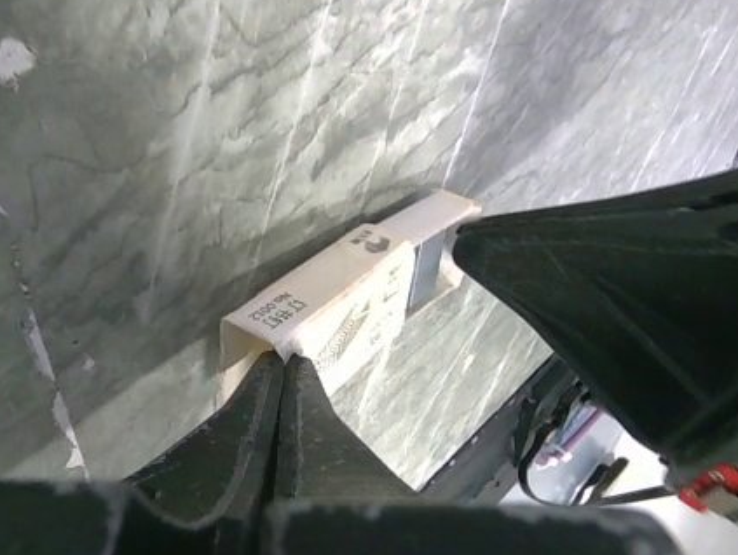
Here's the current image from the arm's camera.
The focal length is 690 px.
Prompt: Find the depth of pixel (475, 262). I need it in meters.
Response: 0.199 meters

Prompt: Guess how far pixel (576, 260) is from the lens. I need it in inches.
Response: 7.1 inches

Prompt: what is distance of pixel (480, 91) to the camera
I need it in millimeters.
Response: 206 millimeters

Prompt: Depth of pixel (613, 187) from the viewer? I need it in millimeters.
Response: 359 millimeters

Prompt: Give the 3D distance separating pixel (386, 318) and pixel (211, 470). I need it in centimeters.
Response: 10.3 centimeters

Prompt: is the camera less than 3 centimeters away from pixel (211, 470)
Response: no

